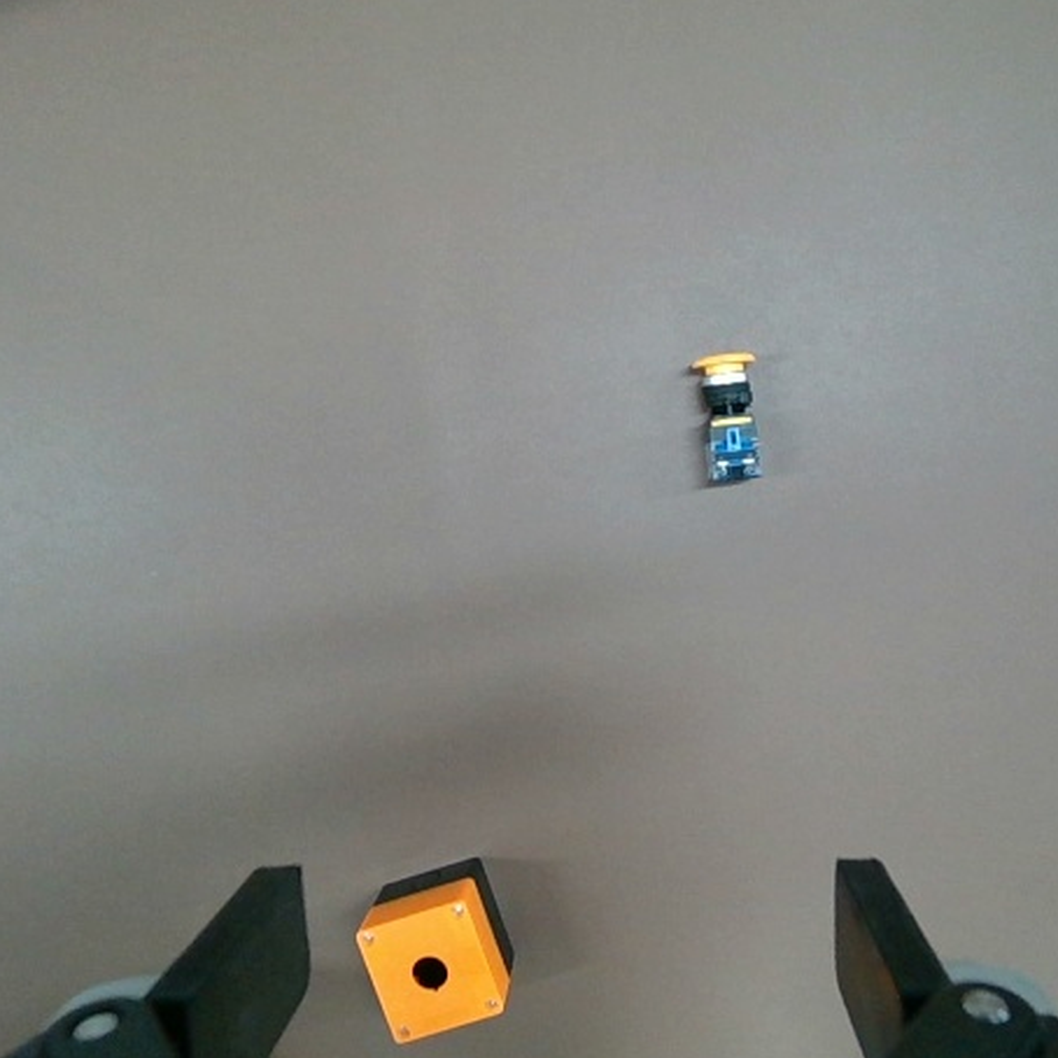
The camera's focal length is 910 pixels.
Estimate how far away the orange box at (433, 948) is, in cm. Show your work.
True span: about 9.7 cm
Opposite edges: (411, 878), (458, 1027)
Span in pixels = sqrt((458 - 411)^2 + (1027 - 878)^2) = 156 px
Depth = focal length * true span / span in pixels = 910 * 9.7 / 156 = 56.6 cm
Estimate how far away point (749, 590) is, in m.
0.592
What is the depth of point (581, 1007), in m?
0.622
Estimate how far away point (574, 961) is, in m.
0.618
